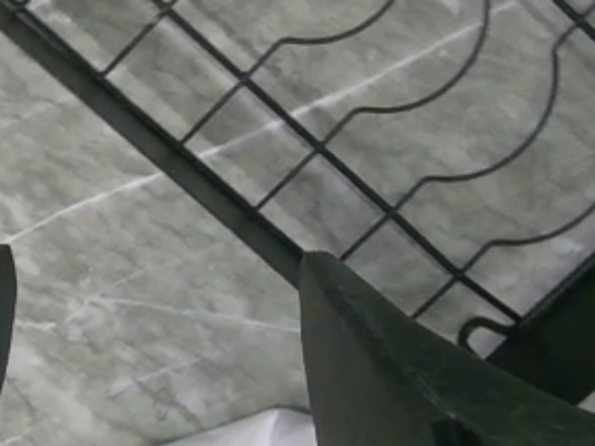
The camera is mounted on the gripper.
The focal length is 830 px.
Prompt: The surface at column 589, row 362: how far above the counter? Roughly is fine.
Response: Approx. 6 cm.

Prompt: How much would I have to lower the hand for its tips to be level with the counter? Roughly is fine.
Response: Approx. 16 cm.

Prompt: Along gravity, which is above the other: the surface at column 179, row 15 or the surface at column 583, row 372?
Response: The surface at column 583, row 372.

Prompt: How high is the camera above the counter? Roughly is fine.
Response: Approx. 31 cm.

